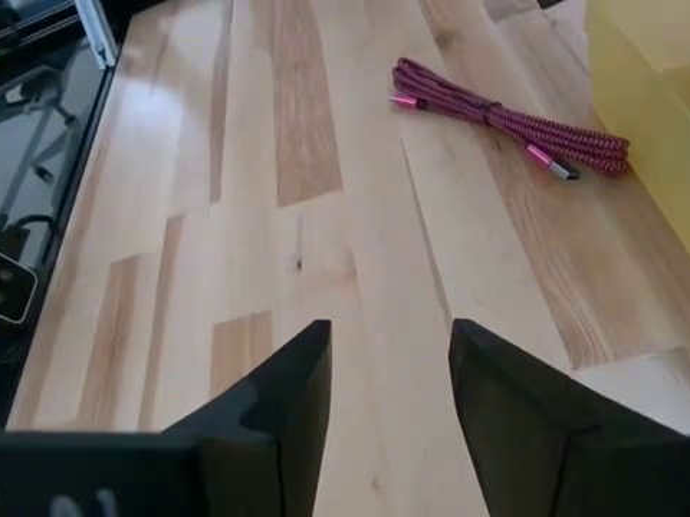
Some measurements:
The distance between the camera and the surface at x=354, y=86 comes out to 0.351 meters.
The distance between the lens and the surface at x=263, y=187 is 0.321 meters.
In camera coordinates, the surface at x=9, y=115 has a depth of 0.536 meters.
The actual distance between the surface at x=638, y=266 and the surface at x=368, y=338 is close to 0.130 meters.
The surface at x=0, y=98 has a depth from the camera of 0.575 meters.
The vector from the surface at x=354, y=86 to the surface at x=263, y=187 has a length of 0.106 meters.
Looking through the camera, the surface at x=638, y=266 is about 0.210 meters away.
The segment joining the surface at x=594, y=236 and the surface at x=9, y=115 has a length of 0.619 meters.
